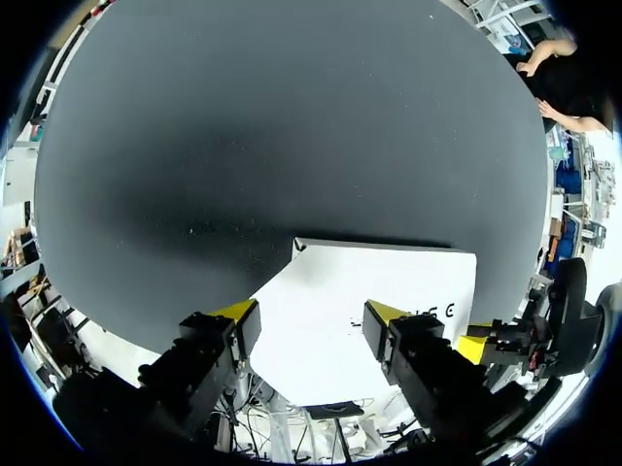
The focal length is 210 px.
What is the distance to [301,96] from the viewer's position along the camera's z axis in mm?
157

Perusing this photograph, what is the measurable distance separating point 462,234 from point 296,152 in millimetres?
221

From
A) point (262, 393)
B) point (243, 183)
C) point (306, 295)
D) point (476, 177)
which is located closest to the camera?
point (306, 295)

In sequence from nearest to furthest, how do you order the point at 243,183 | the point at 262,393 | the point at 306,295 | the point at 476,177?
1. the point at 306,295
2. the point at 243,183
3. the point at 476,177
4. the point at 262,393

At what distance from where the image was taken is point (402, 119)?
0.17 meters

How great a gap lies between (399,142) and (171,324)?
317 millimetres

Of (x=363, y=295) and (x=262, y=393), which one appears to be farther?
(x=262, y=393)

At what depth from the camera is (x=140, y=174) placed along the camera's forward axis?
0.470 ft

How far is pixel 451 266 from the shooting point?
0.17m

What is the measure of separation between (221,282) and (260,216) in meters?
0.08

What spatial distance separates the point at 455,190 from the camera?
0.20m

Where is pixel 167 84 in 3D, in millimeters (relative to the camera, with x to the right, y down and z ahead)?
(-147, -146, 130)

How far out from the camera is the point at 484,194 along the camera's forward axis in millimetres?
209

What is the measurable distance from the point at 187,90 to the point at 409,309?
0.29 m

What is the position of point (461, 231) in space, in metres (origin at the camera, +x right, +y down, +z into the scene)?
(0.188, 0.005, 0.211)

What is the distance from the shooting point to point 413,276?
15.8 cm

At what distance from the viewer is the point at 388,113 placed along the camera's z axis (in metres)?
0.17

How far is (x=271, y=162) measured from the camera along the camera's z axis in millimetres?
165

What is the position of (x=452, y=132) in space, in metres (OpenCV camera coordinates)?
(0.168, -0.115, 0.185)

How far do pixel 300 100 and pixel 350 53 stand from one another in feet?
0.27

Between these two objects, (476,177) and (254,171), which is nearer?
(254,171)

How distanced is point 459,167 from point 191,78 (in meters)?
0.31

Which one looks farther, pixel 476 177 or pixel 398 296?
pixel 476 177
